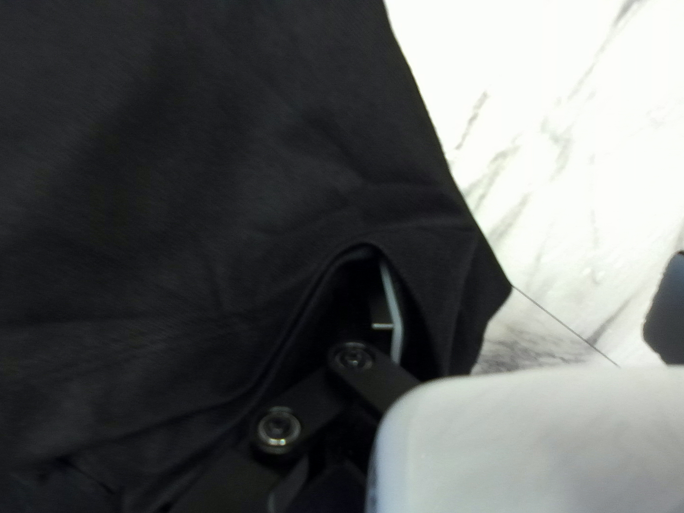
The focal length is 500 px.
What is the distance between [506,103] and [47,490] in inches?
8.34

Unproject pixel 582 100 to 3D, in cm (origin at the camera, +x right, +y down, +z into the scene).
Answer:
(9.5, -6.2, 20.6)

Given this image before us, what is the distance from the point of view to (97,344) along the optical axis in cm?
14.6

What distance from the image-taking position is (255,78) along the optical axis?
0.158 metres

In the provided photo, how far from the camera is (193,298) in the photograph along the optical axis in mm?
160

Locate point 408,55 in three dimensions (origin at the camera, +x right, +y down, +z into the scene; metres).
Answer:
(0.023, -0.071, 0.178)

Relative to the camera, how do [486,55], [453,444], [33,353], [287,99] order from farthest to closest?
[486,55] → [287,99] → [33,353] → [453,444]

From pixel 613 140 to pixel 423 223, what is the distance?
0.355 ft

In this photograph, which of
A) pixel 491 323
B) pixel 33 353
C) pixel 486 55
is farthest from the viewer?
pixel 491 323

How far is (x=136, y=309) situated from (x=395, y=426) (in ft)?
0.351

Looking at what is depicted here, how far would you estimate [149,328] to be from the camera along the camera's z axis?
152mm

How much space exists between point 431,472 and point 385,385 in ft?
0.102

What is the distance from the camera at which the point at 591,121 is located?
8.31 inches

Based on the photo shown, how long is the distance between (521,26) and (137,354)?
17.5cm

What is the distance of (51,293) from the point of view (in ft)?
0.469

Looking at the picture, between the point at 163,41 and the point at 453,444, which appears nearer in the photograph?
the point at 453,444

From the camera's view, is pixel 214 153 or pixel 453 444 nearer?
pixel 453 444

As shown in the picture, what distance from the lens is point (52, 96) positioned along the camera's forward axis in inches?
5.36

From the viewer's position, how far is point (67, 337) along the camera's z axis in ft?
0.472

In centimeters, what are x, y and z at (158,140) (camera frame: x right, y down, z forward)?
(-5.6, -3.6, 15.0)

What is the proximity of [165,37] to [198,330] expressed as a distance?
89 mm

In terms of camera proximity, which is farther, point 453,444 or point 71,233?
point 71,233

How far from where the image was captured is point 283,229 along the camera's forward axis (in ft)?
0.543
